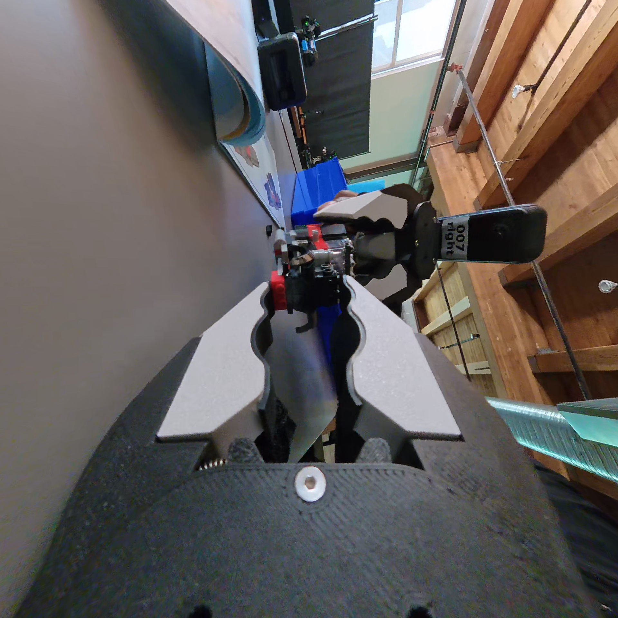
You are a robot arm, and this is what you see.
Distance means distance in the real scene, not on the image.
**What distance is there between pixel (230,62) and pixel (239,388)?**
roughly 153 millimetres

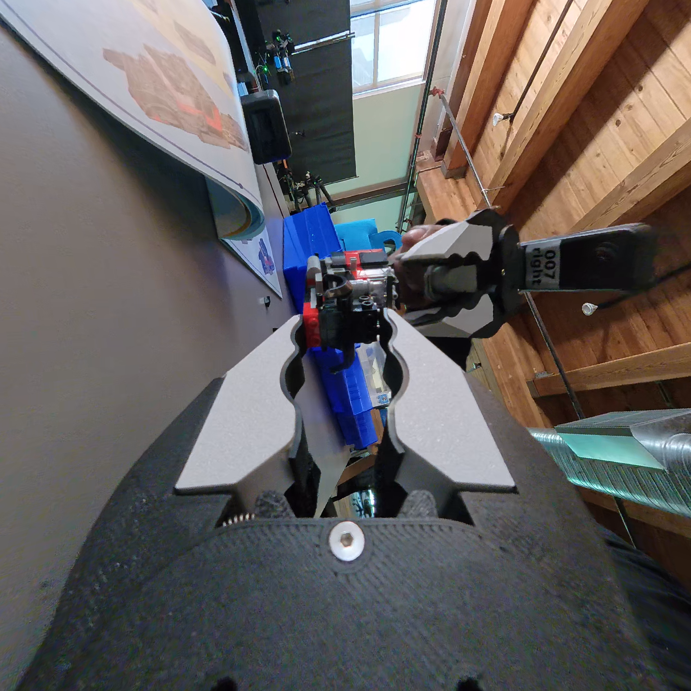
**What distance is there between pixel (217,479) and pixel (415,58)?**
roughly 5149 millimetres

